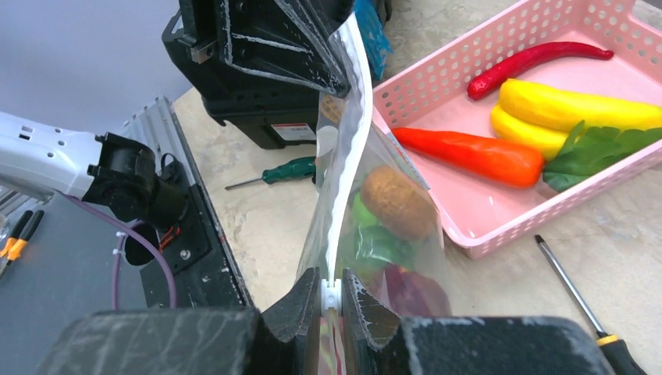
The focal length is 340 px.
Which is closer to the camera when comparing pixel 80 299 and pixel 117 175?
pixel 117 175

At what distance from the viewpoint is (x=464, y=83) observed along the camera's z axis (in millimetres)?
427

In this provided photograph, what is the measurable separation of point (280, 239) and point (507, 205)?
274mm

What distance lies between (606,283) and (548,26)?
0.984 ft

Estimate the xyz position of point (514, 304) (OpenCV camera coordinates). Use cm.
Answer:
(16.8, 10.6, 31.8)

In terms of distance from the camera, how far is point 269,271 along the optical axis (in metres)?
0.43

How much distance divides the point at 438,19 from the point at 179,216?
492 mm

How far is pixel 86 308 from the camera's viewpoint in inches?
19.80

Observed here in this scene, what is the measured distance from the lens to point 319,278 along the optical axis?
0.418ft

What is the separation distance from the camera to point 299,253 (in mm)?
425

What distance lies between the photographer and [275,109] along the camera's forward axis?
15.25 inches

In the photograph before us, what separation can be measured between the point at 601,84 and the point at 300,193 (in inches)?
14.95

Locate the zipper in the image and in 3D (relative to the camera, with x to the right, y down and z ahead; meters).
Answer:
[354,148], at (0.009, -0.022, 0.172)

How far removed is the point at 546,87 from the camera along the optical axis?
331 mm

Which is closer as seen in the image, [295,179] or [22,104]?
[295,179]

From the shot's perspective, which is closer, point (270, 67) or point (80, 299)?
point (270, 67)

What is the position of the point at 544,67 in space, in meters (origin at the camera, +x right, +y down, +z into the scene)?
(0.256, -0.153, 0.413)

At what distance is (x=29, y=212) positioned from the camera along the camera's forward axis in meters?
0.65
